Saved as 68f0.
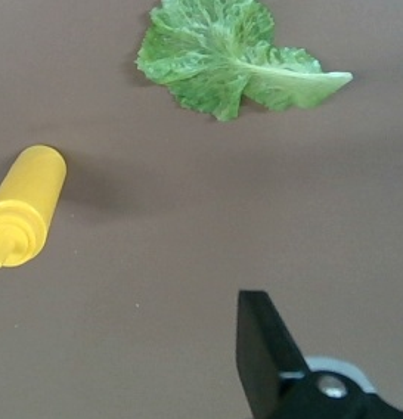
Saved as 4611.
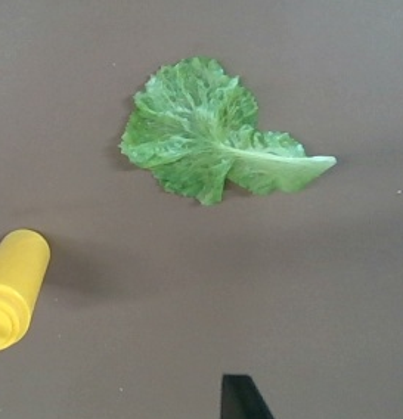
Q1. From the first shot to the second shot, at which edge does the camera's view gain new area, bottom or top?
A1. top

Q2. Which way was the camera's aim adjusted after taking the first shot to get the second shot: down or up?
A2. up

